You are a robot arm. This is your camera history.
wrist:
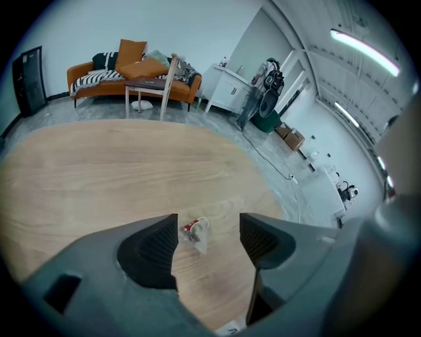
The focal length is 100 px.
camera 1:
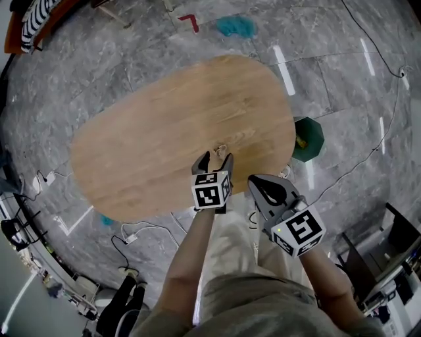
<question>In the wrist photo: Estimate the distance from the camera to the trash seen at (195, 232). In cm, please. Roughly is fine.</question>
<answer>about 14 cm</answer>
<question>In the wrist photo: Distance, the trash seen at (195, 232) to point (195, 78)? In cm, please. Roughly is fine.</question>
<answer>about 147 cm</answer>
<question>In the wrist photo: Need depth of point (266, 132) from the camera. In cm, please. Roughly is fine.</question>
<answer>about 260 cm</answer>
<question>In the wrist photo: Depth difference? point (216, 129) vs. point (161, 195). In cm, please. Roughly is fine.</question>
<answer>about 123 cm</answer>
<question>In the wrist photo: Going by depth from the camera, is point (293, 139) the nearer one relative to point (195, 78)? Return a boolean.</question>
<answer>false</answer>
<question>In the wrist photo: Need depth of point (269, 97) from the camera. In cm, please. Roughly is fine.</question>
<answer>about 136 cm</answer>
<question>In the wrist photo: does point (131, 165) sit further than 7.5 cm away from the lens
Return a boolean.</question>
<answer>true</answer>
